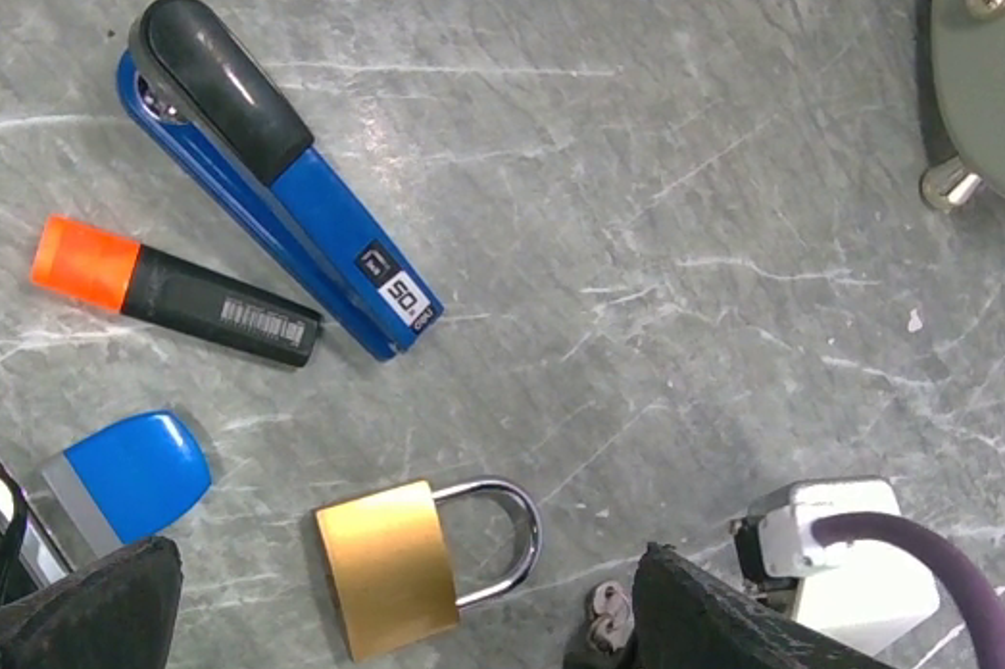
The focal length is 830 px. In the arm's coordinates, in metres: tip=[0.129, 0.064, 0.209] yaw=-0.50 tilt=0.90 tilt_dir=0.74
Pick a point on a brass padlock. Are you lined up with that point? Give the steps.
Brass padlock: pixel (402, 606)
Spot straight below the gripper: (237, 474)
Gap right in the image ≈ 0.066 m
Gap up in the image ≈ -0.056 m
Image right, in the arm's axes = (cos(yaw), sin(yaw)) = (cos(-0.50), sin(-0.50)) = (0.878, -0.479)
Image up, in the arm's axes = (-sin(yaw), cos(yaw)) = (0.479, 0.878)
Move = gap right × image right + gap up × image up = 0.066 × (0.878, -0.479) + (-0.056) × (0.479, 0.878) = (0.031, -0.081) m
New position = tip + move = (0.129, 0.064) + (0.031, -0.081) = (0.160, -0.017) m
Distance to move = √(0.031² + (-0.081)²) = 0.087 m
Lined up (within 0.02 m)? 0.087 ≥ 0.02, so no
